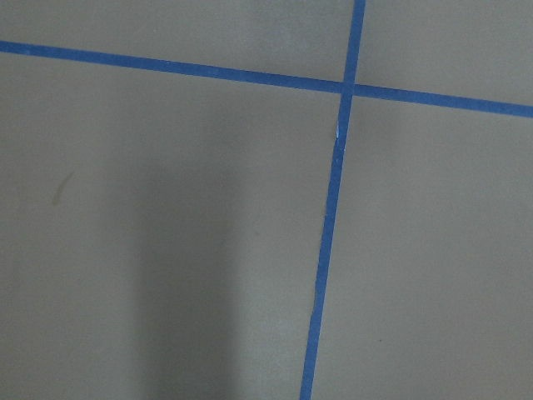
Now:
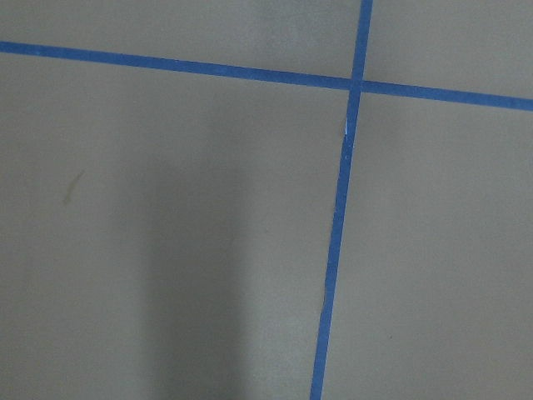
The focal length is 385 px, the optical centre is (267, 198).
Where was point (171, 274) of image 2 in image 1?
[161, 276]
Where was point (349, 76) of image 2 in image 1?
[341, 79]
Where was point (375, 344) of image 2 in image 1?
[364, 347]
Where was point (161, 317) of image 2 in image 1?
[151, 319]
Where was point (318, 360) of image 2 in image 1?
[308, 362]
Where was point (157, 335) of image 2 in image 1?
[147, 337]
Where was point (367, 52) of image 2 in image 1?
[359, 56]
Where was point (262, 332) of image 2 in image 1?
[252, 335]
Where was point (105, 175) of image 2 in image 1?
[95, 176]
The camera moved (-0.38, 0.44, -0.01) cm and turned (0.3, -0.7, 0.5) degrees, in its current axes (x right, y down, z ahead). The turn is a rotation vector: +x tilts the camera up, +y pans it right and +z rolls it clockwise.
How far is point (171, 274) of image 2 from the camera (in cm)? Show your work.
In image 1: (161, 276)
Lens distortion: small
With the camera's turn undone = (161, 276) rotated by (-0.3, 0.7, -0.5) degrees = (167, 279)
Shift in y = 279 - 274 = 5 px, too small to triangulate
Estimated depth ~ 35.6 cm
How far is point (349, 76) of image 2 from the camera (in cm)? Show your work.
In image 1: (341, 79)
Lens distortion: small
With the camera's turn undone = (341, 79) rotated by (-0.3, 0.7, -0.5) degrees = (345, 80)
Shift in x = 345 - 349 = -4 px, too small to triangulate
Estimated depth ~ 34.5 cm
